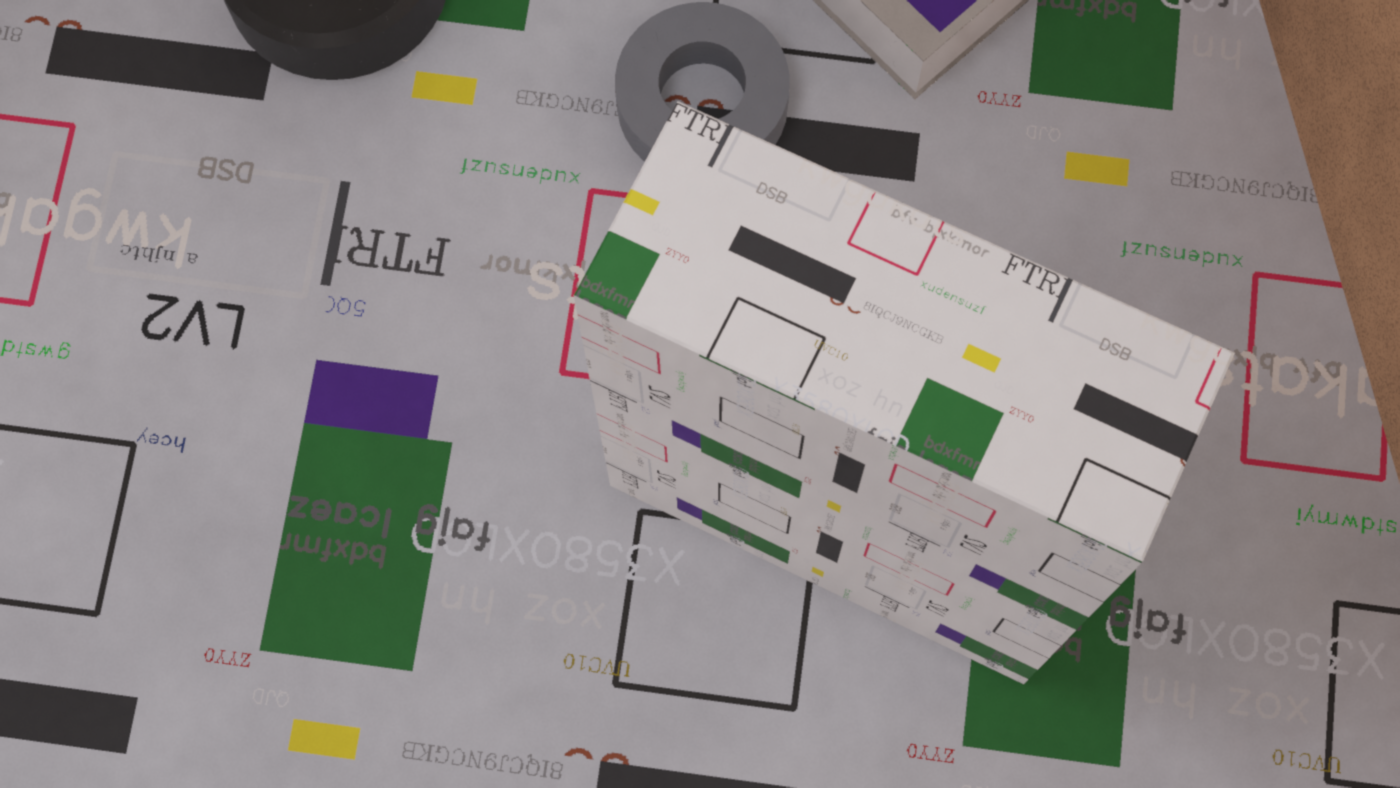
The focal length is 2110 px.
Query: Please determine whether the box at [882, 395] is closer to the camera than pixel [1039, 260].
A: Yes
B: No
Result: A
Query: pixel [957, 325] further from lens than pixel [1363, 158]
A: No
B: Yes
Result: A
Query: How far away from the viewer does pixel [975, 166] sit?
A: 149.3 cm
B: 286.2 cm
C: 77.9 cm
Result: C
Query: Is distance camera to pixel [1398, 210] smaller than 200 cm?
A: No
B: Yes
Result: B
